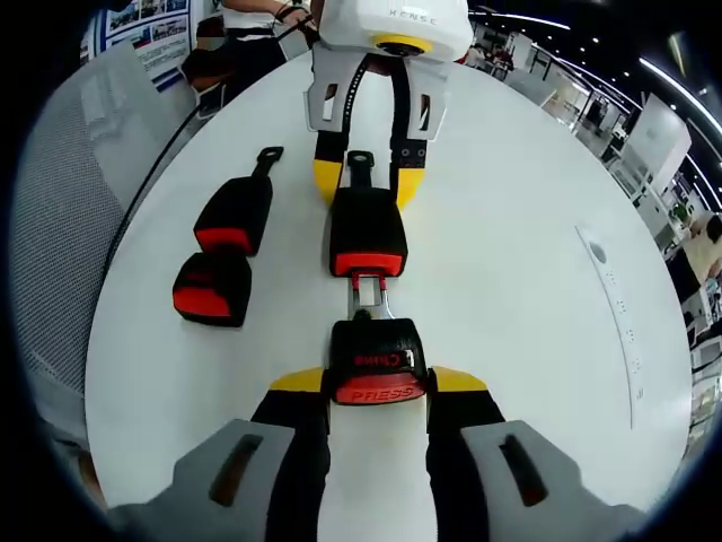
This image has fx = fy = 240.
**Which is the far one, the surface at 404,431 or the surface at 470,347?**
Probably the surface at 470,347.

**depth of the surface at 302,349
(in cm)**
The surface at 302,349 sits about 13.9 centimeters away.

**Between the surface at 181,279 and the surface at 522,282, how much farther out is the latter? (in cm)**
It's 6.9 centimeters farther away.

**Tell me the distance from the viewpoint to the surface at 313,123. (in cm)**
Somewhere near 14.0 centimeters.

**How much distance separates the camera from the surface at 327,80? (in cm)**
I'd say 12.0 centimeters.

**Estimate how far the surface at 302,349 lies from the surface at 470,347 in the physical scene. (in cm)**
roughly 11.3 centimeters

